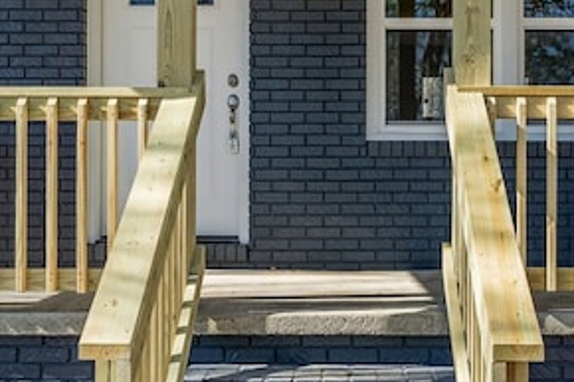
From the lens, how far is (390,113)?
5.84 metres

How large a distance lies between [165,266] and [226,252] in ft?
8.16

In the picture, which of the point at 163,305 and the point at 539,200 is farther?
the point at 539,200

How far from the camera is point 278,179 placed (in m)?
5.79

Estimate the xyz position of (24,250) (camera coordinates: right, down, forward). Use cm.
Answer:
(-106, 24, 395)

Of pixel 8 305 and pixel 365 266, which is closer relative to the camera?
pixel 8 305

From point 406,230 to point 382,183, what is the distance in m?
0.32

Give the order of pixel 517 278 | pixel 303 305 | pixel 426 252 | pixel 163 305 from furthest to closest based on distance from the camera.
pixel 426 252
pixel 303 305
pixel 163 305
pixel 517 278

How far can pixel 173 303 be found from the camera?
367 centimetres

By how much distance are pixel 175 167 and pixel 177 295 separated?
23.5 inches

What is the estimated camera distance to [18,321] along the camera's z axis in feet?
12.9

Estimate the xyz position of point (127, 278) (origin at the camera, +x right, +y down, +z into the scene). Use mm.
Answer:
(-473, 260, 2892)

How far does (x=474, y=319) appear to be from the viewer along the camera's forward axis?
10.8ft

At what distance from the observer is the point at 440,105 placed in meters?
5.81

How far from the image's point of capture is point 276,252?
578cm

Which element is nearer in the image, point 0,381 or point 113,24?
point 0,381

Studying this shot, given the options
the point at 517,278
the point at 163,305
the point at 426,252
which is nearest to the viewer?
the point at 517,278

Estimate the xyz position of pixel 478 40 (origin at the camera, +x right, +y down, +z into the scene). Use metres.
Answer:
(0.79, -0.63, 3.94)

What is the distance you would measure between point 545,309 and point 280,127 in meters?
2.37

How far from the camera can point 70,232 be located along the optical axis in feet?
19.4

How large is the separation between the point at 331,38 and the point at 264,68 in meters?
0.44

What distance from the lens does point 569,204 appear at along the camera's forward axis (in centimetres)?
569

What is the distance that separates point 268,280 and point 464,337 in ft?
5.51
